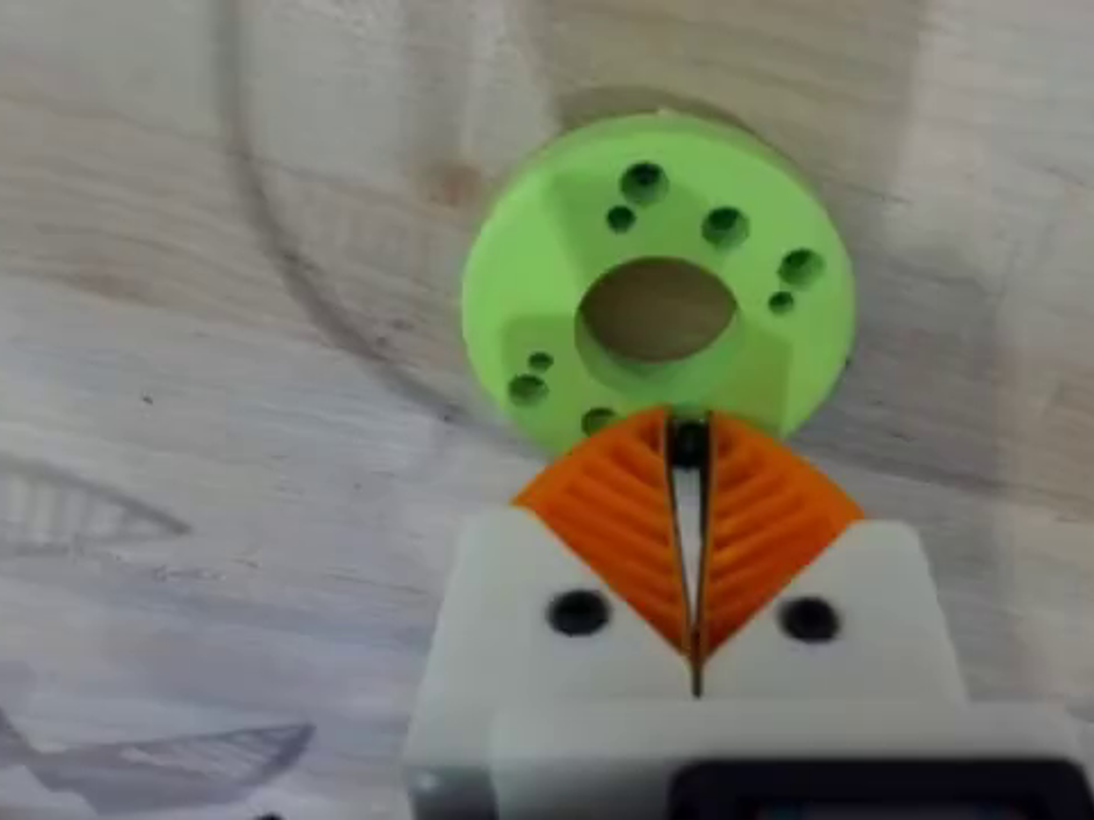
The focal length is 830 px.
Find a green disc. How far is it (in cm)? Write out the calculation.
Location: (655, 185)
Edges: (463, 291), (849, 264)
Size in the image = sqrt((849 - 463)**2 + (291 - 264)**2) = 387 px
Actual size ~ 8.3 cm
Distance = focal length * actual size / size in the image = 830 * 8.3 / 387 = 17.8 cm
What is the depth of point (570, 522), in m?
0.165
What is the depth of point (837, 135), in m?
0.182
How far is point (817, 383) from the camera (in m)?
0.197
